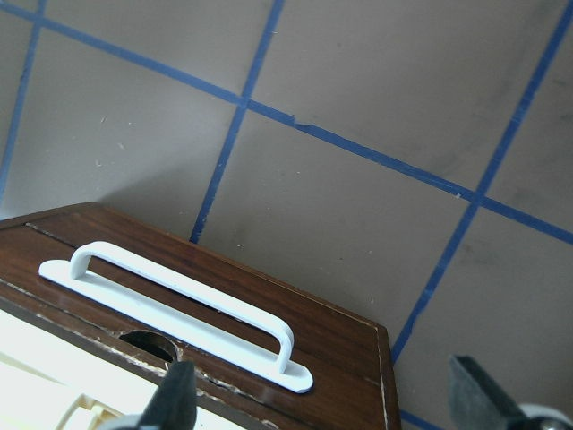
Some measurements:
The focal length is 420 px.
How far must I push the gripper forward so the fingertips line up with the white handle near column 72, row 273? 13.1 cm.
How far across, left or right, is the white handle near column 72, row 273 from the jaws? 16.4 cm to the left.
